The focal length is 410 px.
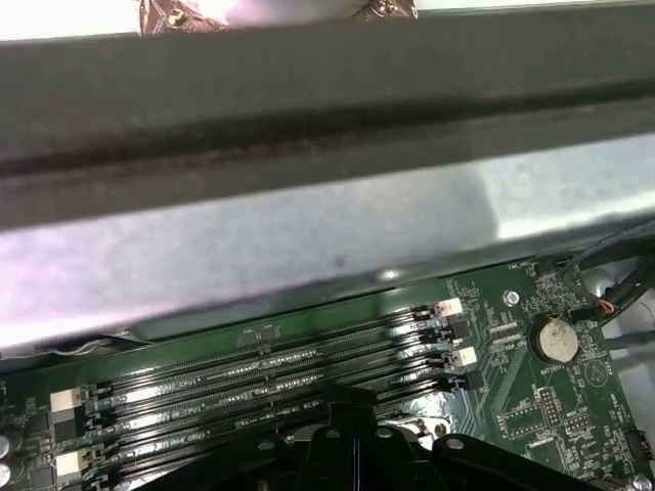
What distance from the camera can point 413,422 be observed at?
0.561 ft

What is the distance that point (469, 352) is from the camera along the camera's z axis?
16.6 centimetres

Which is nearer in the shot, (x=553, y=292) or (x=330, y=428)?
(x=330, y=428)

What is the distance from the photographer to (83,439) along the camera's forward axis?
0.456 ft

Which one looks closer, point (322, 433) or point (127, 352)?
point (322, 433)

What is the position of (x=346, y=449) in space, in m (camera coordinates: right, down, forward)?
(0.005, 0.049, 0.099)

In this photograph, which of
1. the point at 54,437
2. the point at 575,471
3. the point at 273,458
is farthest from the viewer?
the point at 575,471

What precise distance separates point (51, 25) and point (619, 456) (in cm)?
35.1

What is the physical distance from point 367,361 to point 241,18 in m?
0.186

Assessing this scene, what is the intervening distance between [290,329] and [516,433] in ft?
0.368

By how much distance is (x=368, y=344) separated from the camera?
0.176 meters

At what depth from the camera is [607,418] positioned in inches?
7.47

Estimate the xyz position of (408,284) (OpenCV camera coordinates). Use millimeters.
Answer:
(38, 15, 184)

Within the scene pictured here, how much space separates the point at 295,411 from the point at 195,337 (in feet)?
0.167

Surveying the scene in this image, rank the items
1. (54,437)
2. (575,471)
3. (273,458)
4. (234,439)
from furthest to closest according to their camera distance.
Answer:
1. (575,471)
2. (234,439)
3. (54,437)
4. (273,458)

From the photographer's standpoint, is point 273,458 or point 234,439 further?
point 234,439

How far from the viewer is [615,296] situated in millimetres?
215

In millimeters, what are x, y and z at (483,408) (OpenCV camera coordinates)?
(71, 70, 180)

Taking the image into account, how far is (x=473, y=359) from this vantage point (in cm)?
16.6

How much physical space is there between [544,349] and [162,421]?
16.8 centimetres

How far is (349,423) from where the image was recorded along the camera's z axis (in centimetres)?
11.6

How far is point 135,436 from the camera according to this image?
0.153 meters

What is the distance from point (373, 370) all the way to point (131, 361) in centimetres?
9.9
